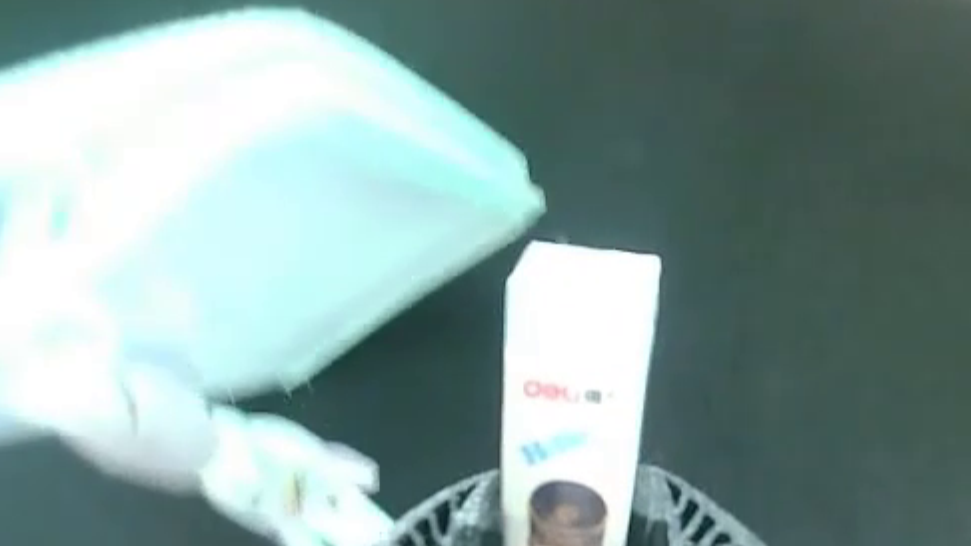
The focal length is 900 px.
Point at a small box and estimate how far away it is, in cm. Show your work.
Pixel: (580, 393)
Edges: (501, 468), (634, 483)
Apparent span = sqrt((634 - 501)**2 + (483 - 468)**2) = 134 px
Actual span ~ 1.8 cm
Depth = focal length * actual span / apparent span = 900 * 1.8 / 134 = 12.1 cm
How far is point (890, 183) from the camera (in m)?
0.391
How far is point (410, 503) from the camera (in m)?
0.346
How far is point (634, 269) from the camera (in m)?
0.114
